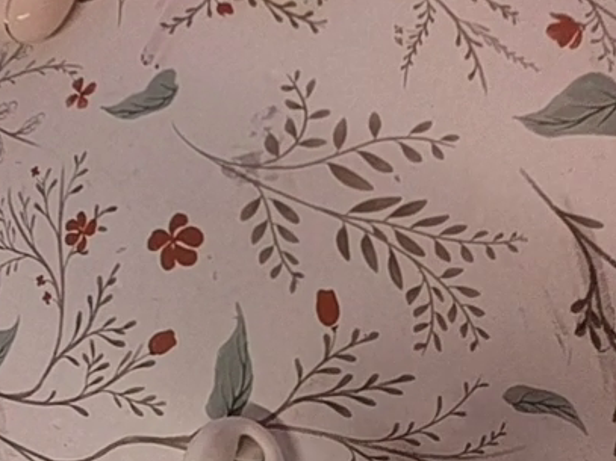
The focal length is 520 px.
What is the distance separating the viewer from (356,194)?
0.136 m

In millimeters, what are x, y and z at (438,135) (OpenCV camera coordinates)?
(35, -26, 134)

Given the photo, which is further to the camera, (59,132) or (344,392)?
(59,132)

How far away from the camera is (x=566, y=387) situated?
11.5 cm

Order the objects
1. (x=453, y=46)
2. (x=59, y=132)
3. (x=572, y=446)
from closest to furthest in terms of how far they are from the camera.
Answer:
(x=572, y=446) → (x=453, y=46) → (x=59, y=132)

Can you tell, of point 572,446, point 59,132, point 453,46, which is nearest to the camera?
point 572,446

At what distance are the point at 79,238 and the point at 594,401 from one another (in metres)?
0.157

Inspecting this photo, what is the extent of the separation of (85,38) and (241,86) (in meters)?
0.069

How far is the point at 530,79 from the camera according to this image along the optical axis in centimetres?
13.0

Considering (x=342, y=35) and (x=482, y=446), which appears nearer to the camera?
(x=482, y=446)

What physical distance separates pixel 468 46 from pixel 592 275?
0.070 m

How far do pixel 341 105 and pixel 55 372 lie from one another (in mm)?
121

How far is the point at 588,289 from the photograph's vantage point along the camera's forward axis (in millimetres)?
118

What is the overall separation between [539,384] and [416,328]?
0.115 ft

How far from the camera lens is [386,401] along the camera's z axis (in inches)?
4.93

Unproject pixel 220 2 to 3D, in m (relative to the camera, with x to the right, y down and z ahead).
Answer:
(-0.027, -0.075, 0.157)

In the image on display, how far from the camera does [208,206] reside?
14.5 cm

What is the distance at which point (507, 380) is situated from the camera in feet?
0.391

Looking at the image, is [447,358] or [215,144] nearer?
[447,358]

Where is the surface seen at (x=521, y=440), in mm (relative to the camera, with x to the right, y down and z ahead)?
(55, 52, 116)

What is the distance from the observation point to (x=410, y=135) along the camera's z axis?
13.5cm

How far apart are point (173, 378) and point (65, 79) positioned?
11.2 centimetres

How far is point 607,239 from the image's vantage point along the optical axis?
119 millimetres
